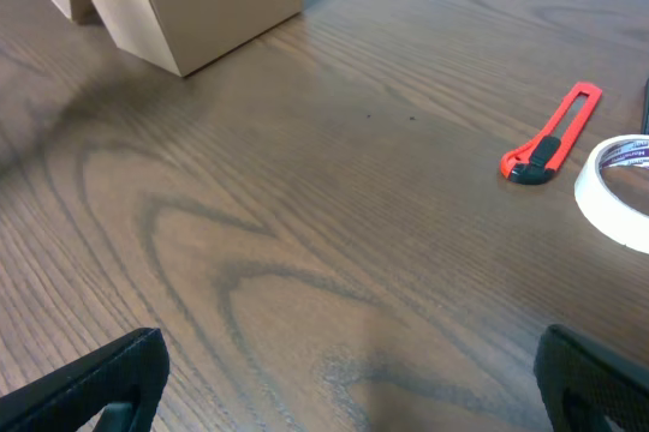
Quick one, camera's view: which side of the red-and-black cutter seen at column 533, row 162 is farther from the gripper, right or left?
Right.

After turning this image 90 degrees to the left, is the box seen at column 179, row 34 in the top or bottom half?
Bottom.

